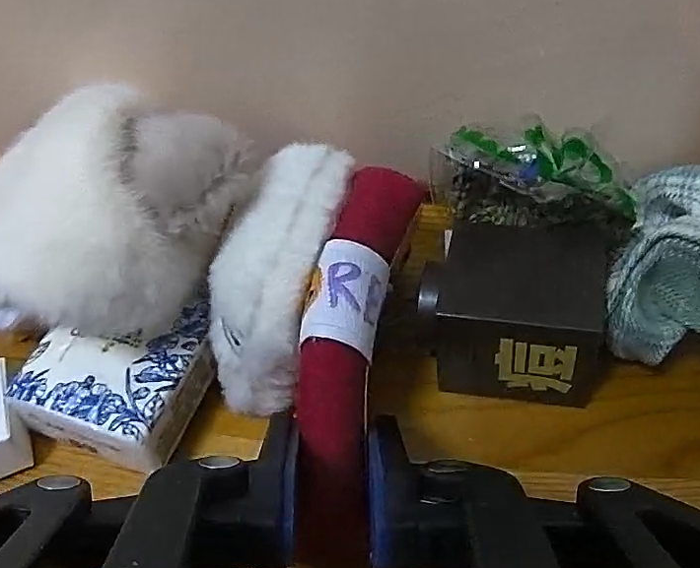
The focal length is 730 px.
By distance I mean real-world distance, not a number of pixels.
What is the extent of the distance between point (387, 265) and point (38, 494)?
9.8 centimetres

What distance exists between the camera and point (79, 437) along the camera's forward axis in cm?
18.0

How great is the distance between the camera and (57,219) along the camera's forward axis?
15.4 cm

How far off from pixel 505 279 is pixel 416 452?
4.8 centimetres

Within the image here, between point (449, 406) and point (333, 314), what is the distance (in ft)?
0.208

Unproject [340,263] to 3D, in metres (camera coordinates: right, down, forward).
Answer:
(-0.002, -0.004, 0.153)

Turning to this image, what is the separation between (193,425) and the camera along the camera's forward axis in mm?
193

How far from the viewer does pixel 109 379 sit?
17.9 centimetres

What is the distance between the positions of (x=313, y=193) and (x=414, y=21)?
0.053 meters

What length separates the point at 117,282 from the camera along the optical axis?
15.6 cm

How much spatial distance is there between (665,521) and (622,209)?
0.107m

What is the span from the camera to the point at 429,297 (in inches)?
6.87

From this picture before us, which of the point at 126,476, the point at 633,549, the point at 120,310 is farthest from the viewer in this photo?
the point at 126,476

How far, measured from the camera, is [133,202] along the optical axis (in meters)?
0.158

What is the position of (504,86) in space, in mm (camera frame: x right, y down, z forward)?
(42, -54, 194)

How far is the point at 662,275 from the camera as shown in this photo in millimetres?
166

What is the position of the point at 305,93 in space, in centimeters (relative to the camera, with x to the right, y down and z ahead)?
(-1.3, -5.4, 20.5)

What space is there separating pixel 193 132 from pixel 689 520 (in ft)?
0.446

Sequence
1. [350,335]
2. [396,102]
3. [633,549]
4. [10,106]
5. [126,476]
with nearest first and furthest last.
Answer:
1. [633,549]
2. [350,335]
3. [126,476]
4. [396,102]
5. [10,106]

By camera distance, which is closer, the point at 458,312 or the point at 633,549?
the point at 633,549

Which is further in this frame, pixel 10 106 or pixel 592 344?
pixel 10 106

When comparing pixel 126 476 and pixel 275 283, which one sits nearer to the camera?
pixel 275 283

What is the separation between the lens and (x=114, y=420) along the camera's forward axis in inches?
6.76
